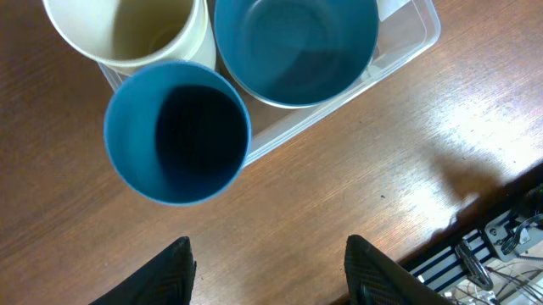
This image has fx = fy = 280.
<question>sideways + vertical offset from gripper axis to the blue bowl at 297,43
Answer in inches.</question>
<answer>right: 1.2 inches and up: 1.7 inches</answer>
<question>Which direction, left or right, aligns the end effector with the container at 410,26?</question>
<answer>right</answer>
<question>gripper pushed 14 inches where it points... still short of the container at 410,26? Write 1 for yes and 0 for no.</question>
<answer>0</answer>
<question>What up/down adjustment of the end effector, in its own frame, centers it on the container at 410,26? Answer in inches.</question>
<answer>up: 2.5 inches</answer>
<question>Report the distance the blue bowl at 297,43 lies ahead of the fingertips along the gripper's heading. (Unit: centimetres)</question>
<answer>~30.0 centimetres</answer>
